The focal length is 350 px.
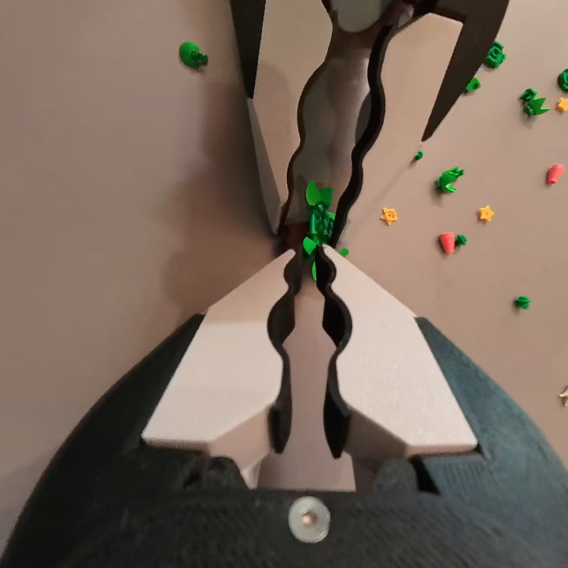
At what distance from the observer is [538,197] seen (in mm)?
215

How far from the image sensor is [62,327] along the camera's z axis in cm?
16.5

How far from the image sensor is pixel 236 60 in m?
0.19

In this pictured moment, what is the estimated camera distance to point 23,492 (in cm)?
15.6

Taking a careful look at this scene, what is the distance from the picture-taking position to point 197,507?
0.05m

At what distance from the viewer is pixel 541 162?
8.59 inches

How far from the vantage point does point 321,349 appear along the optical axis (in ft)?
0.60

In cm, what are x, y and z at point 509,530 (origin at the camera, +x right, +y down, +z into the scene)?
(3.4, 3.7, 5.0)

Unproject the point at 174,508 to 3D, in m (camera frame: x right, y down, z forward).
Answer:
(-0.016, 0.033, 0.053)

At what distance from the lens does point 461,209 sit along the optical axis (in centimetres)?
20.5

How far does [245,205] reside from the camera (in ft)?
0.61

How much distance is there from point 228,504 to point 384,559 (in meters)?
0.02

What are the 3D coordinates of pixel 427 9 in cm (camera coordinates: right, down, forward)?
(5.2, -9.9, 11.9)
